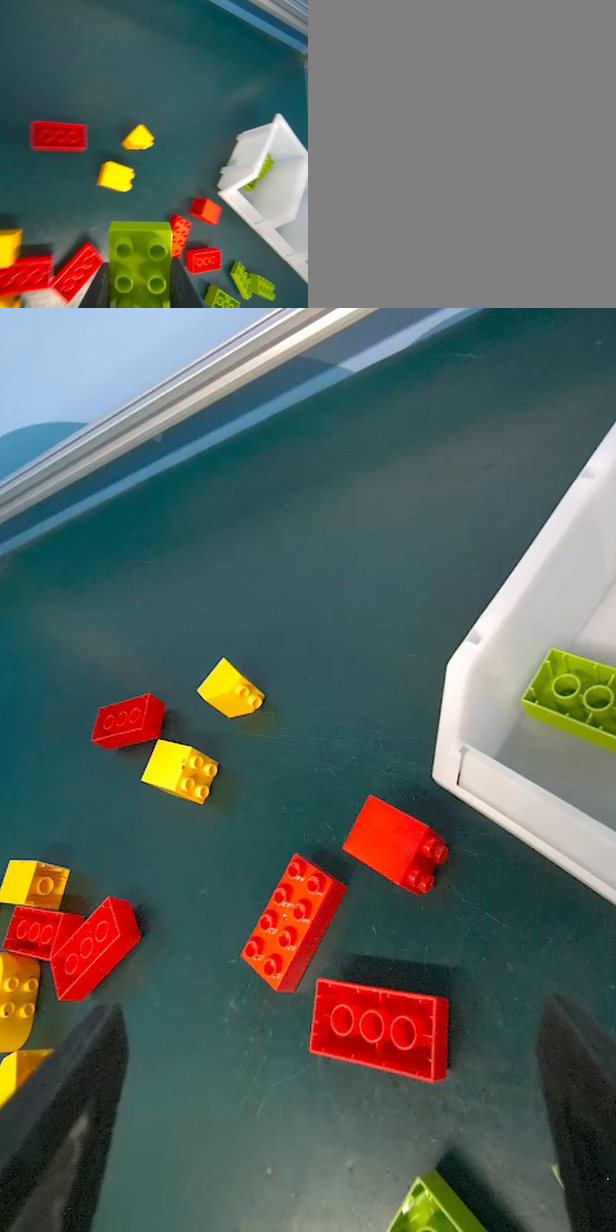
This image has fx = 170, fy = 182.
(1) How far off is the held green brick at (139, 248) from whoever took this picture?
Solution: 8.0 cm
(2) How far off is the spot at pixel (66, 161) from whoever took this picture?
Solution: 24.0 cm
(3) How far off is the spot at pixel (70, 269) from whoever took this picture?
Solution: 20.8 cm
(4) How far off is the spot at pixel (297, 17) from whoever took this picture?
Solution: 45.4 cm
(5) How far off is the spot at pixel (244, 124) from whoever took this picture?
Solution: 43.9 cm
